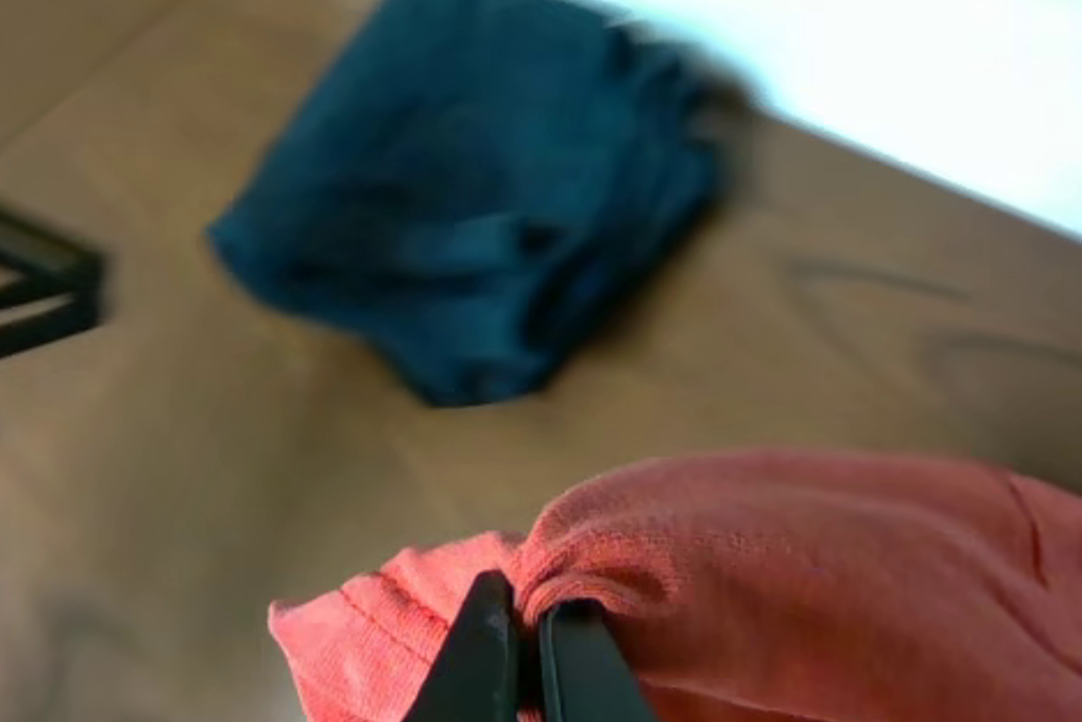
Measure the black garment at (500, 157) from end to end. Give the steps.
Real size ≈ 22.9 cm
Edge pixels: (367, 335), (605, 18)
Size in pixels = √((605 - 367)² + (335 - 18)²) = 396 px
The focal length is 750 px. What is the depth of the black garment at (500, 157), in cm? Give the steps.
Depth = focal length · real size / size in pixels = 750 · 22.9 / 396 = 43.4 cm
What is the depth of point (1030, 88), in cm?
37.8
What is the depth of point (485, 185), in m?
0.438
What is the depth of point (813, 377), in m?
0.426
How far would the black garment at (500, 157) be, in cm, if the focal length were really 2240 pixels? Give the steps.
Depth = focal length · real size / size in pixels = 2240 · 22.9 / 396 = 129.5 cm
